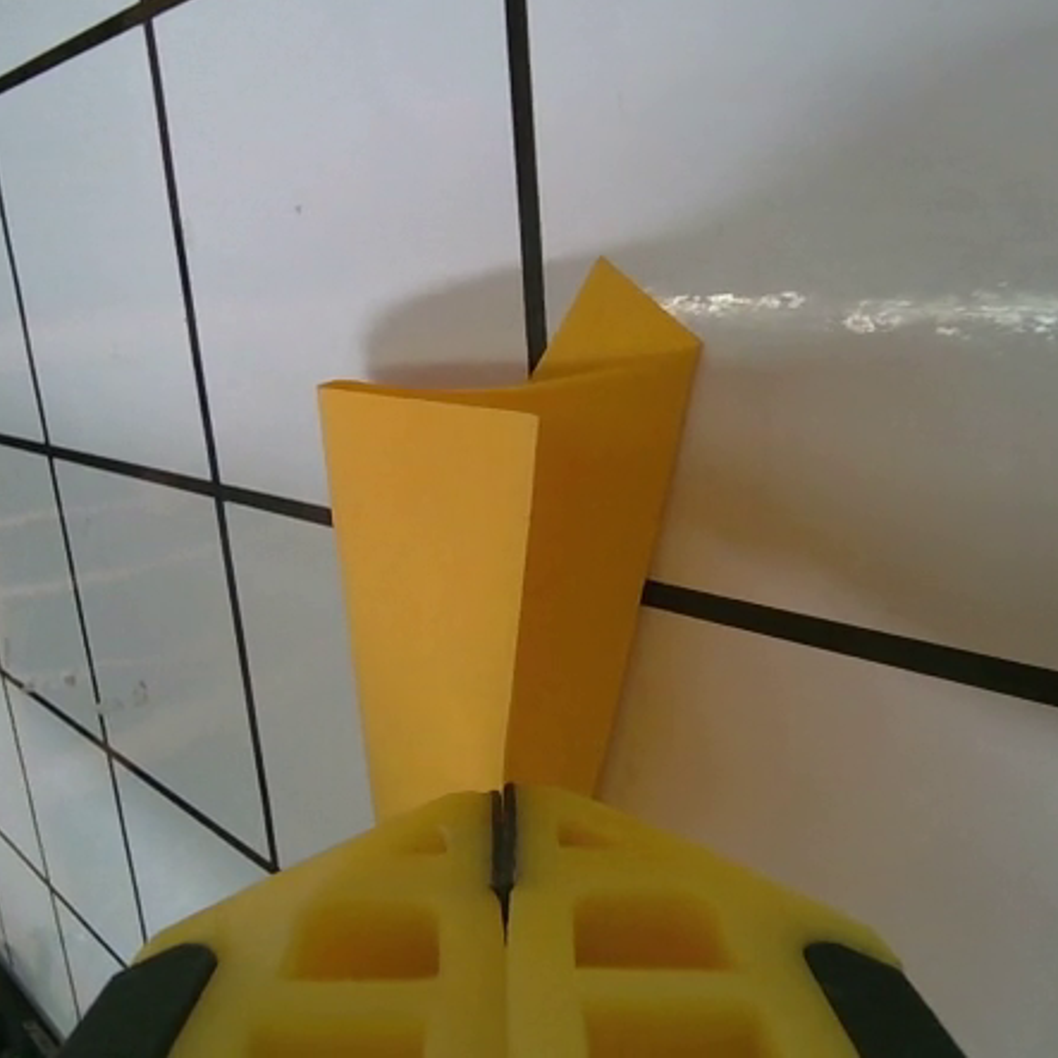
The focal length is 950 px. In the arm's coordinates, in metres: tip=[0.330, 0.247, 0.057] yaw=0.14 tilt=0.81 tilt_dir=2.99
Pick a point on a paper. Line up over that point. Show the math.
Paper: pixel (497, 557)
Going straight down, the gripper lands at: (747, 691)
Gap right in the image: about -0.024 m
Gap up in the image: about 0.018 m
Image right, in the arm's axes = (cos(yaw), sin(yaw)) = (cos(0.14), sin(0.14)) = (0.990, 0.140)
Image up, in the arm's axes = (-sin(yaw), cos(yaw)) = (-0.140, 0.990)
Move = gap right * image right + gap up * image up = -0.024 * (0.990, 0.140) + 0.018 * (-0.140, 0.990) = (-0.026, 0.014) m
New position = tip + move = (0.330, 0.247) + (-0.026, 0.014) = (0.304, 0.261) m
Distance to move = sqrt((-0.026)^2 + 0.014^2) = 0.030 m
Lined up to begin with (within 0.02 m)? 0.030 >= 0.02, so no
